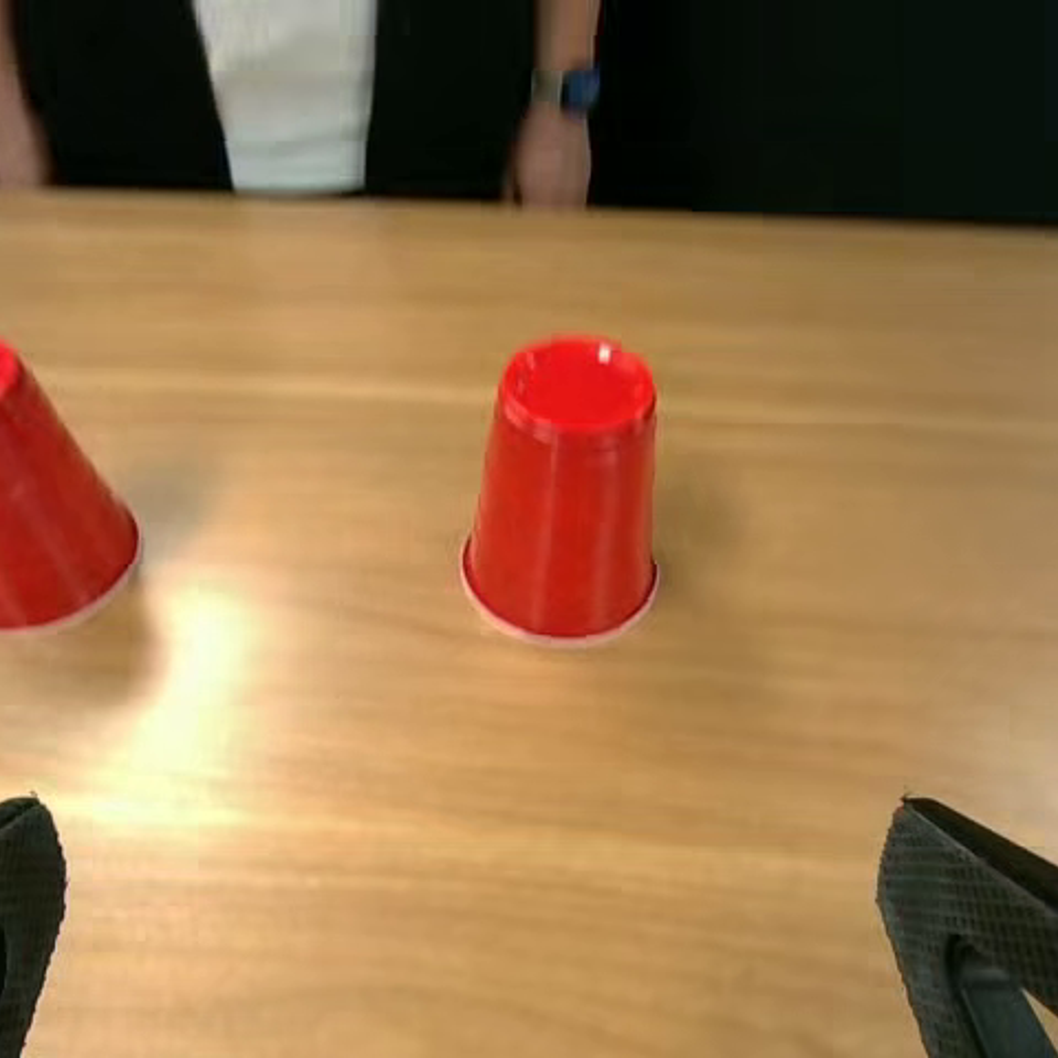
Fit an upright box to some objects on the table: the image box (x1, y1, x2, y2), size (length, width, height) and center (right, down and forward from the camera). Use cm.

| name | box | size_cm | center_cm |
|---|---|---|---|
| red plastic cup | [463, 337, 657, 641] | [7.5, 7.3, 11.1] | [1.5, -0.8, 37.2] |

